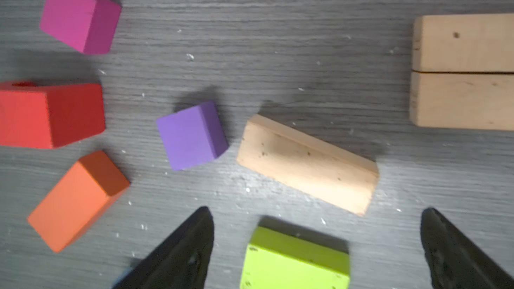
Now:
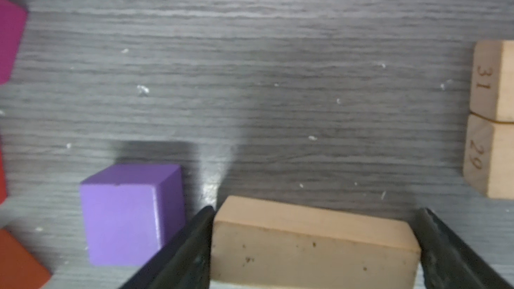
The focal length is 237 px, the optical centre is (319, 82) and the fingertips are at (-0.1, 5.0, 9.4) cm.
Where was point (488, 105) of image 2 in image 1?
[417, 62]
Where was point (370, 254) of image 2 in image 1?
[344, 169]
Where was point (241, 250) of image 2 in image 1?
[260, 146]
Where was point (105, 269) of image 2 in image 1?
[164, 180]
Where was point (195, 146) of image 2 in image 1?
[223, 95]
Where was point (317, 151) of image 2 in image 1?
[304, 99]
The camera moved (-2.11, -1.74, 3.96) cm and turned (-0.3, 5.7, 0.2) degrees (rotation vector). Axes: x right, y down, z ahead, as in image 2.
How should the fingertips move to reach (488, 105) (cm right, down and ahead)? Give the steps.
Same point in image 1: (417, 62)
Lens distortion: small
Without the rotation = (417, 62) rotated by (0.3, -5.7, -0.2) degrees = (390, 61)
Shift in x = 390 − 488 = -98 px
Pixels from centre = 390 − 319 = 71 px
Depth = (focal length × move right − pixels from centre × move ahead) ÷ shift = (237 × (-2.11) − 71 × 3.96) ÷ (-98) = (-500.07 − 281.16) ÷ (-98) = -781.23 ÷ (-98) = 8.0 cm
Right of the camera = (x − centre x) × depth ÷ focal length = (488 − 319) × 8.0 ÷ 237 = 5.7 cm
Down from the camera = (y − centre y) × depth ÷ focal length = (105 − 82) × 8.0 ÷ 237 = 0.8 cm
Offset = (right, down, depth) − fingertips = (5.7, 0.8, 8.0) − (-0.1, 5.0, 9.4) = (5.8, -4.2, -1.4) cm
Between the fingers? no
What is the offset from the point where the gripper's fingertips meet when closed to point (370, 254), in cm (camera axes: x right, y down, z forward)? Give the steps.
Same point in image 1: (344, 169)
Lens distortion: small
Without the rotation = (344, 169) rotated by (0.3, -5.7, -0.2) degrees = (321, 167)
Shift in y = 167 − 254 = -87 px
Pixels from centre = 167 − 82 = 85 px
Depth = (focal length × move down − pixels from centre × move ahead) ÷ shift = (237 × (-1.74) − 85 × 3.96) ÷ (-87) = (-412.38 − 336.6) ÷ (-87) = -748.98 ÷ (-87) = 8.6 cm
Right of the camera ≈ 1.9 cm
Down from the camera ≈ 5.8 cm
Offset = (right, down, depth) − fingertips = (1.9, 5.8, 8.6) − (-0.1, 5.0, 9.4) = (2.0, 0.8, -0.8) cm
Between the fingers? yes
